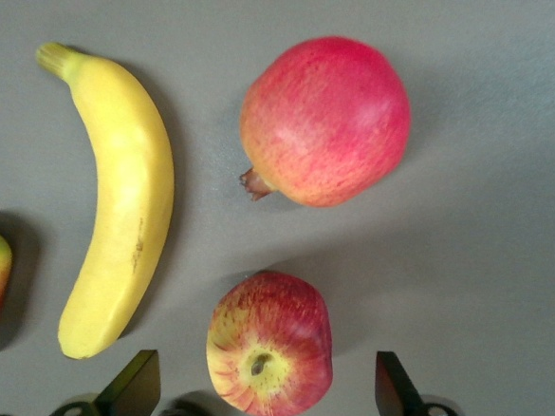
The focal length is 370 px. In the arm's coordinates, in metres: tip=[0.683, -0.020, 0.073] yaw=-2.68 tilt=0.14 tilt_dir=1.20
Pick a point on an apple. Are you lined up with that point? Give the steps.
Apple: at (268, 347)
Spot straight below the gripper: (271, 357)
Offset right in the image ≈ -0.001 m
Offset up in the image ≈ 0.005 m
Image right, in the arm's axes = (cos(yaw), sin(yaw)) = (cos(-2.68), sin(-2.68)) = (-0.895, -0.445)
Image up, in the arm's axes = (-sin(yaw), cos(yaw)) = (0.445, -0.895)
Move = offset right × image right + offset up × image up = -0.001 × (-0.895, -0.445) + 0.005 × (0.445, -0.895) = (0.003, -0.004) m
Goal = tip + move = (0.683, -0.020) + (0.003, -0.004) = (0.686, -0.024) m
Length of the move = √(0.003² + (-0.004)²) = 0.005 m
Lined up (within 0.02 m)? 0.005 < 0.02, so yes
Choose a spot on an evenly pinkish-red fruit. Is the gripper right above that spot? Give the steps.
Evenly pinkish-red fruit: at (325, 119)
Spot straight below the gripper: (271, 357)
Offset right in the image ≈ 0.027 m
Offset up in the image ≈ 0.107 m
Image right, in the arm's axes = (cos(yaw), sin(yaw)) = (cos(-2.68), sin(-2.68)) = (-0.895, -0.445)
Image up, in the arm's axes = (-sin(yaw), cos(yaw)) = (0.445, -0.895)
Move = offset right × image right + offset up × image up = 0.027 × (-0.895, -0.445) + 0.107 × (0.445, -0.895) = (0.023, -0.108) m
Goal = tip + move = (0.683, -0.020) + (0.023, -0.108) = (0.706, -0.128) m
Length of the move = √(0.023² + (-0.108)²) = 0.110 m
Lined up (within 0.02 m)? 0.110 ≥ 0.02, so no
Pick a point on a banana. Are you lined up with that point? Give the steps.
Banana: at (117, 199)
Spot straight below the gripper: (271, 357)
Offset right in the image ≈ -0.084 m
Offset up in the image ≈ 0.074 m
Image right, in the arm's axes = (cos(yaw), sin(yaw)) = (cos(-2.68), sin(-2.68)) = (-0.895, -0.445)
Image up, in the arm's axes = (-sin(yaw), cos(yaw)) = (0.445, -0.895)
Move = offset right × image right + offset up × image up = -0.084 × (-0.895, -0.445) + 0.074 × (0.445, -0.895) = (0.108, -0.029) m
Goal = tip + move = (0.683, -0.020) + (0.108, -0.029) = (0.791, -0.049) m
Length of the move = √(0.108² + (-0.029)²) = 0.112 m
Lined up (within 0.02 m)? 0.112 ≥ 0.02, so no
